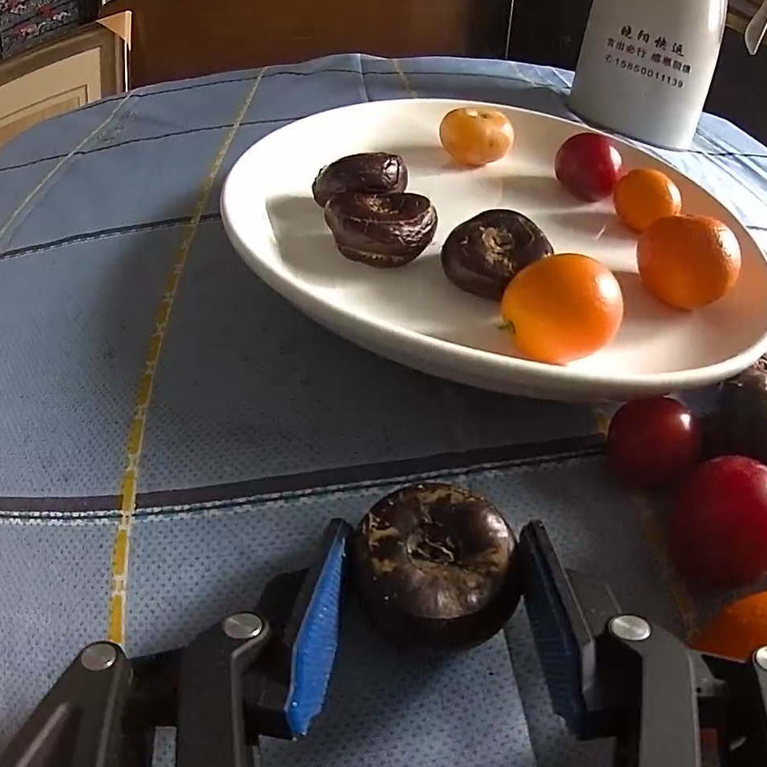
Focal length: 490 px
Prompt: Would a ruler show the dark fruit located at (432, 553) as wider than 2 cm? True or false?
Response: True

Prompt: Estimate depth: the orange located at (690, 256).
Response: Approximately 17.2 cm

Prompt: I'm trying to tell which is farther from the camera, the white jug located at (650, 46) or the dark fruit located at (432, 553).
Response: The white jug

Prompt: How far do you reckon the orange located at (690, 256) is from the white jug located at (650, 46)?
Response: Approximately 32.4 cm

